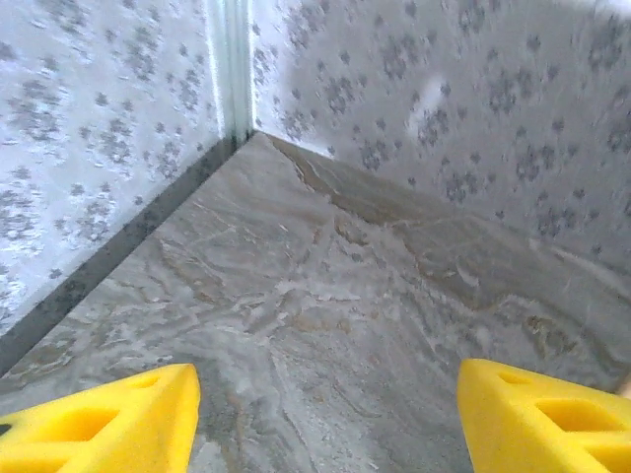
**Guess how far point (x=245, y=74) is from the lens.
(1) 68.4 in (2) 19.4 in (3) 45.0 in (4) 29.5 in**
(2)

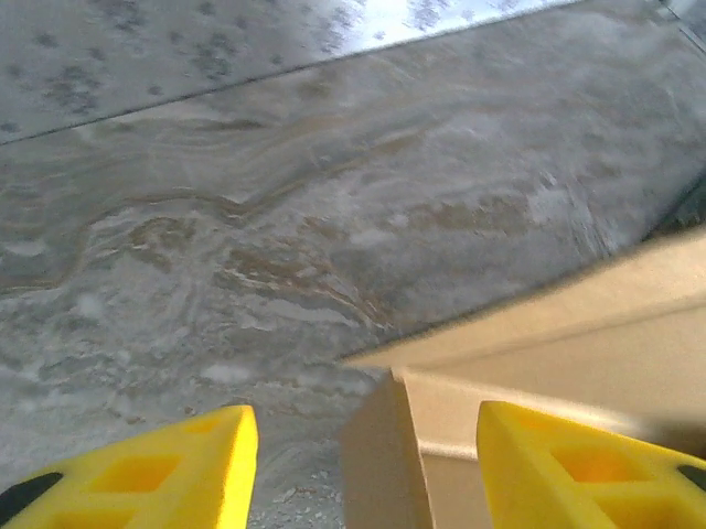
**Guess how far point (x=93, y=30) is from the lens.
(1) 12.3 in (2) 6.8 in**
(1)

